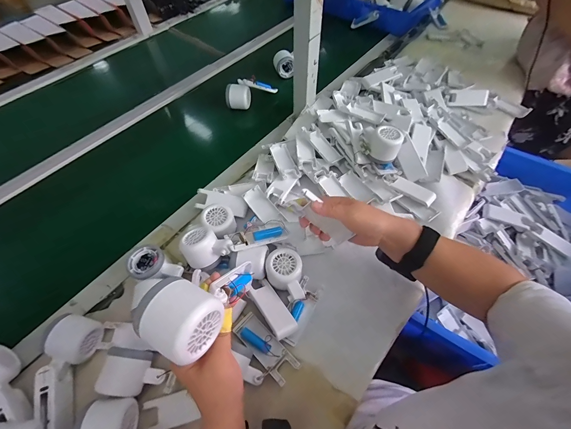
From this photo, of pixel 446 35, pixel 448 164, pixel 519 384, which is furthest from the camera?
pixel 446 35

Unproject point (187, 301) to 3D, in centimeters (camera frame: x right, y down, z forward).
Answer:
(-8.3, 7.4, 23.5)

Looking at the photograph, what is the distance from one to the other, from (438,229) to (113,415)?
564 mm

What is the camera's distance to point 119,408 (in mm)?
346

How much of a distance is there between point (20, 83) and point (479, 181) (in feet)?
4.00

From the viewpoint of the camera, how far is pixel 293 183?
542 mm

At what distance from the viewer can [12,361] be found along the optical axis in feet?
1.27

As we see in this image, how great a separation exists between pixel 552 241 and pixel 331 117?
578 millimetres

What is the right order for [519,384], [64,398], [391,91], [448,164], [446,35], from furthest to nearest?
[446,35] > [391,91] > [448,164] > [64,398] > [519,384]

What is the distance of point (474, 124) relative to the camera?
637mm

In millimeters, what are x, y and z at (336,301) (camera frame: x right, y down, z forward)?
(83, 141, 448)

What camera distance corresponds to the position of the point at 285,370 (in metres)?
0.39

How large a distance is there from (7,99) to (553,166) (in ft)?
4.69

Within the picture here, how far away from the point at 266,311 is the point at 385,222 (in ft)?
0.71

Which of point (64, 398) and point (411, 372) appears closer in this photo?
point (64, 398)

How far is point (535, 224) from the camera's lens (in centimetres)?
65.0

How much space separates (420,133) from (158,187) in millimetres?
590

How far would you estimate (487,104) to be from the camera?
2.254ft

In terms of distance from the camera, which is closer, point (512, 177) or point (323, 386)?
point (323, 386)

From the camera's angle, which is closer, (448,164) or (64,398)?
(64,398)

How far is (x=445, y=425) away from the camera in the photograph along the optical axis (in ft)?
0.81

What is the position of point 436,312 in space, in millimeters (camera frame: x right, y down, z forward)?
(316, 205, 581)

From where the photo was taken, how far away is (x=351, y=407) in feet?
1.25
